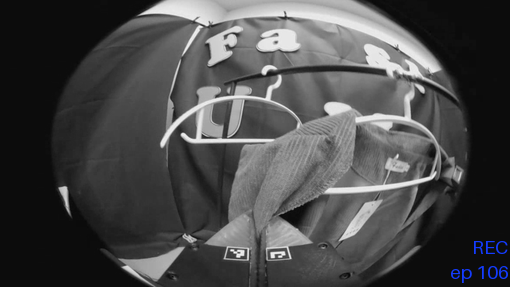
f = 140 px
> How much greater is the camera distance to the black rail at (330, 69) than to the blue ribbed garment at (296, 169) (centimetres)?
5.6
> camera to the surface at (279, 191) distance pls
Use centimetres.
10.1
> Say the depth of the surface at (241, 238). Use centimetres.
7.9
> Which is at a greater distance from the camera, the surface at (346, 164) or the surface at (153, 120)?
surface at (153, 120)
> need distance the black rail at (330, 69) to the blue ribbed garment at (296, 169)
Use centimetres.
18.0
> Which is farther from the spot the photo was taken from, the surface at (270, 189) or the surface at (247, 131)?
surface at (247, 131)
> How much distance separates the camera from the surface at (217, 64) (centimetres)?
59.6
